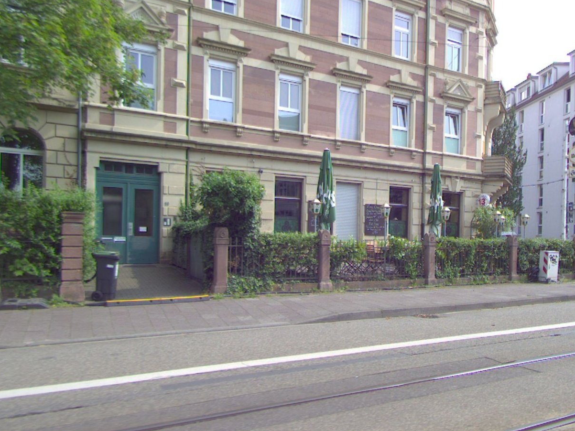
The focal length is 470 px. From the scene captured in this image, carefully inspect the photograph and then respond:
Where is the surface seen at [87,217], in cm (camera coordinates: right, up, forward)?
(-401, -5, 1016)

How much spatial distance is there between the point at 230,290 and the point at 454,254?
7288mm

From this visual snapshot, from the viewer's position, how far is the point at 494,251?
14.4 m

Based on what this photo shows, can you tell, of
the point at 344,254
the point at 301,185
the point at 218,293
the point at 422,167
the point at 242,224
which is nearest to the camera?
the point at 218,293

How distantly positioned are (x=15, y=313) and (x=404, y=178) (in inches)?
609

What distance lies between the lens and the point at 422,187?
67.1 ft

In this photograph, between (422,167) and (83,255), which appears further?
(422,167)

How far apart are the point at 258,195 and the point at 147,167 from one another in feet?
25.7

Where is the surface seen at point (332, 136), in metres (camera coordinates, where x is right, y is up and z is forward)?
(1.81, 2.98, 18.62)

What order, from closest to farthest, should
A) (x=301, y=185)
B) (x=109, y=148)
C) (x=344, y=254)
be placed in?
1. (x=344, y=254)
2. (x=109, y=148)
3. (x=301, y=185)

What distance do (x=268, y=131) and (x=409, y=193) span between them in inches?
272

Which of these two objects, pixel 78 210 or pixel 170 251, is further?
pixel 170 251

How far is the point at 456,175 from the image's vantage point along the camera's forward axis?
21.1 m

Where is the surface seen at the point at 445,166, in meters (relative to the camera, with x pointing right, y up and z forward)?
(7.19, 2.17, 20.86)

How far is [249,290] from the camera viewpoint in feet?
35.3

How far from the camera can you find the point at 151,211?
16.2 metres

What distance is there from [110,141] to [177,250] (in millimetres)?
4534

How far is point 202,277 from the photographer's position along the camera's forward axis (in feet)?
36.7

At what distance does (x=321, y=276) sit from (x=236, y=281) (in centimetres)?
218

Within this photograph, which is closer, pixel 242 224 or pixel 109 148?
pixel 242 224

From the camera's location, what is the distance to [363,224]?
63.2 ft

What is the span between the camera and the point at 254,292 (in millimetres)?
10648

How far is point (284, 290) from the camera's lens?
1115cm
